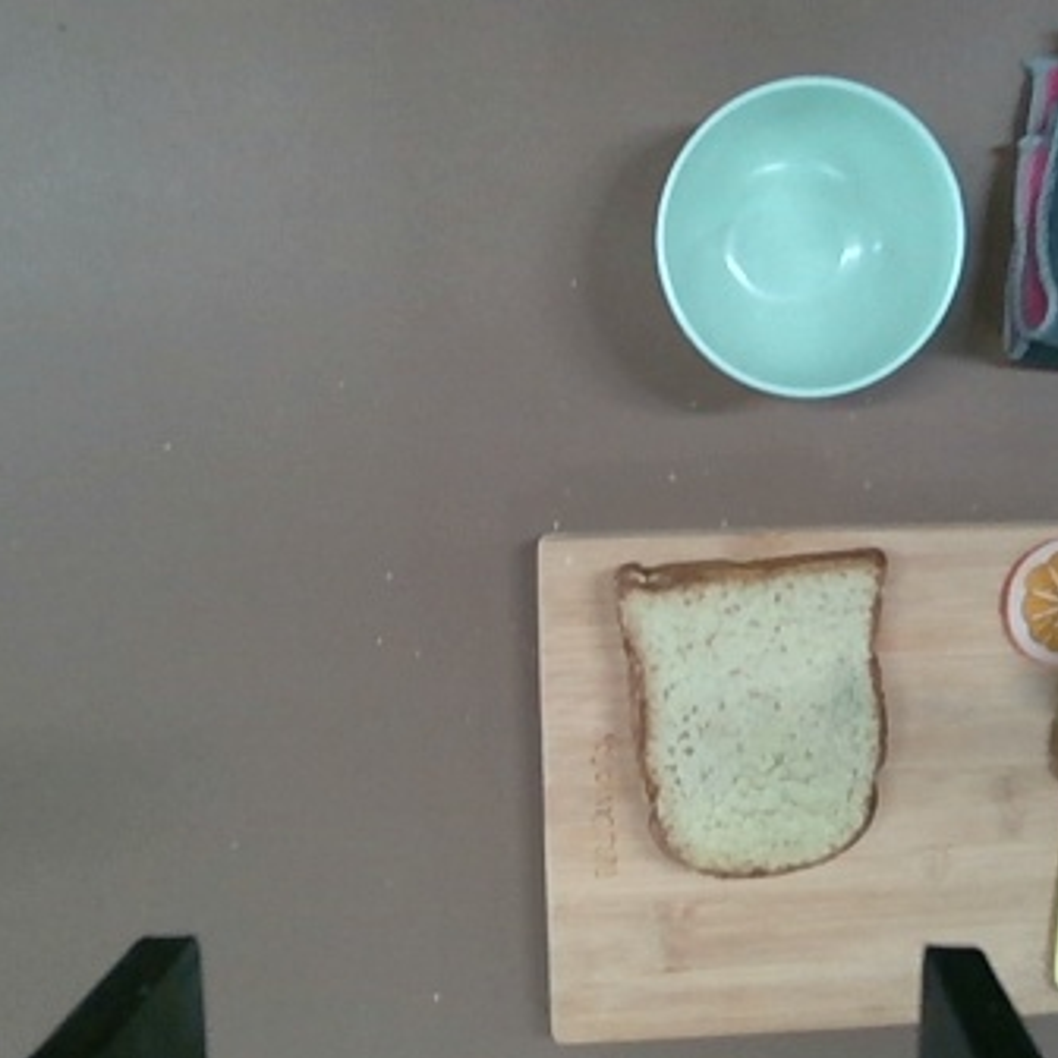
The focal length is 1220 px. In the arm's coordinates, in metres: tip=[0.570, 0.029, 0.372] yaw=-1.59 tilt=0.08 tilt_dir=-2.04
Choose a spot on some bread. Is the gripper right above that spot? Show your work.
Bread: at (760, 728)
Spot straight below the gripper: (556, 544)
Offset right in the image ~ 0.087 m
Offset up in the image ~ -0.081 m
Image right, in the arm's axes = (cos(yaw), sin(yaw)) = (cos(-1.59), sin(-1.59)) = (-0.019, -1.000)
Image up, in the arm's axes = (-sin(yaw), cos(yaw)) = (1.000, -0.019)
Move = offset right * image right + offset up * image up = 0.087 * (-0.019, -1.000) + (-0.081) * (1.000, -0.019) = (-0.083, -0.085) m
Target = tip + move = (0.570, 0.029) + (-0.083, -0.085) = (0.487, -0.056) m
Length of the move = sqrt((-0.083)**2 + (-0.085)**2) = 0.119 m
Lined up (within 0.02 m)? 0.119 >= 0.02, so no
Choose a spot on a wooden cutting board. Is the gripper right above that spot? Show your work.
Wooden cutting board: at (662, 952)
Spot straight below the gripper: (556, 544)
Offset right in the image ~ 0.045 m
Offset up in the image ~ -0.191 m
Image right, in the arm's axes = (cos(yaw), sin(yaw)) = (cos(-1.59), sin(-1.59)) = (-0.019, -1.000)
Image up, in the arm's axes = (-sin(yaw), cos(yaw)) = (1.000, -0.019)
Move = offset right * image right + offset up * image up = 0.045 * (-0.019, -1.000) + (-0.191) * (1.000, -0.019) = (-0.192, -0.041) m
Target = tip + move = (0.570, 0.029) + (-0.192, -0.041) = (0.378, -0.012) m
Length of the move = sqrt((-0.192)**2 + (-0.041)**2) = 0.196 m
Lined up (within 0.02 m)? 0.196 >= 0.02, so no
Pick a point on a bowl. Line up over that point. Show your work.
Bowl: at (810, 203)
Spot straight below the gripper: (556, 544)
Offset right in the image ~ 0.106 m
Offset up in the image ~ 0.141 m
Image right, in the arm's axes = (cos(yaw), sin(yaw)) = (cos(-1.59), sin(-1.59)) = (-0.019, -1.000)
Image up, in the arm's axes = (-sin(yaw), cos(yaw)) = (1.000, -0.019)
Move = offset right * image right + offset up * image up = 0.106 * (-0.019, -1.000) + 0.141 * (1.000, -0.019) = (0.139, -0.109) m
Target = tip + move = (0.570, 0.029) + (0.139, -0.109) = (0.709, -0.080) m
Length of the move = sqrt(0.139**2 + (-0.109)**2) = 0.177 m
Lined up already (within 0.02 m)? 0.177 >= 0.02, so no
